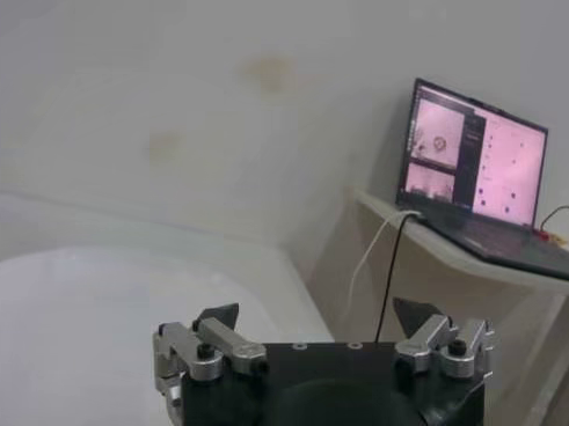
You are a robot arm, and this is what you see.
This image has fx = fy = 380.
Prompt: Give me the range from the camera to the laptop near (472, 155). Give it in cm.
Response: 77.6 centimetres.

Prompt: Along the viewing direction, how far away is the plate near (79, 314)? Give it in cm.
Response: 40.6 centimetres.

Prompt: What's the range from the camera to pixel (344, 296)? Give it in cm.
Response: 88.0 centimetres.

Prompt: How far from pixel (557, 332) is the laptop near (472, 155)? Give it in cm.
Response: 43.7 centimetres.

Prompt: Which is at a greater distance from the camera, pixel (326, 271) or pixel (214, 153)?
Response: Pixel (326, 271).

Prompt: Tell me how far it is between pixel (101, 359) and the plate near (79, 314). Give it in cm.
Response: 7.6 centimetres.

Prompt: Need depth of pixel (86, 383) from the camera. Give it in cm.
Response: 32.2 centimetres.

